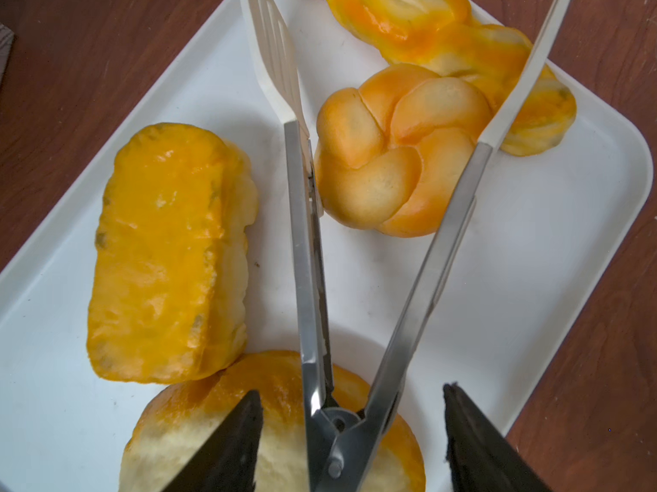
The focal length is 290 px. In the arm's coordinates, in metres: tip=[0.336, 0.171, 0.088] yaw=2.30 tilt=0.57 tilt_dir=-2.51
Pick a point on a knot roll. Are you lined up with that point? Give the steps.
Knot roll: at (397, 153)
Where the gripper would land: (350, 349)
Gap right in the picture ≈ 0.021 m
Gap up in the picture ≈ 0.095 m
Picture right, in the arm's axes = (cos(yaw), sin(yaw)) = (cos(2.30), sin(2.30)) = (-0.666, 0.746)
Picture up, in the arm's axes = (-sin(yaw), cos(yaw)) = (-0.746, -0.666)
Move = gap right · picture right + gap up · picture up = 0.021 · (-0.666, 0.746) + 0.095 · (-0.746, -0.666) = (-0.085, -0.048) m
Target = tip + move = (0.336, 0.171) + (-0.085, -0.048) = (0.251, 0.123) m
Distance to move = √((-0.085)² + (-0.048)²) = 0.098 m
Lined up (within 0.02 m)? 0.098 ≥ 0.02, so no
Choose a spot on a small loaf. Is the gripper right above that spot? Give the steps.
Small loaf: at (167, 251)
Where the gripper would land: (350, 349)
Gap right in the picture ≈ -0.080 m
Gap up in the picture ≈ 0.049 m
Picture right, in the arm's axes = (cos(yaw), sin(yaw)) = (cos(2.30), sin(2.30)) = (-0.666, 0.746)
Picture up, in the arm's axes = (-sin(yaw), cos(yaw)) = (-0.746, -0.666)
Move = gap right · picture right + gap up · picture up = -0.080 · (-0.666, 0.746) + 0.049 · (-0.746, -0.666) = (0.017, -0.092) m
Target = tip + move = (0.336, 0.171) + (0.017, -0.092) = (0.353, 0.079) m
Distance to move = √(0.017² + (-0.092)²) = 0.094 m
Lined up (within 0.02 m)? 0.094 ≥ 0.02, so no
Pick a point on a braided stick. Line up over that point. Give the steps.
Braided stick: at (448, 37)
Where the gripper would land: (350, 349)
Gap right in the picture ≈ 0.050 m
Gap up in the picture ≈ 0.156 m
Picture right, in the arm's axes = (cos(yaw), sin(yaw)) = (cos(2.30), sin(2.30)) = (-0.666, 0.746)
Picture up, in the arm's axes = (-sin(yaw), cos(yaw)) = (-0.746, -0.666)
Move = gap right · picture right + gap up · picture up = 0.050 · (-0.666, 0.746) + 0.156 · (-0.746, -0.666) = (-0.150, -0.067) m
Target = tip + move = (0.336, 0.171) + (-0.150, -0.067) = (0.186, 0.104) m
Distance to move = √((-0.150)² + (-0.067)²) = 0.164 m
Already lined up (within 0.02 m)? 0.164 ≥ 0.02, so no
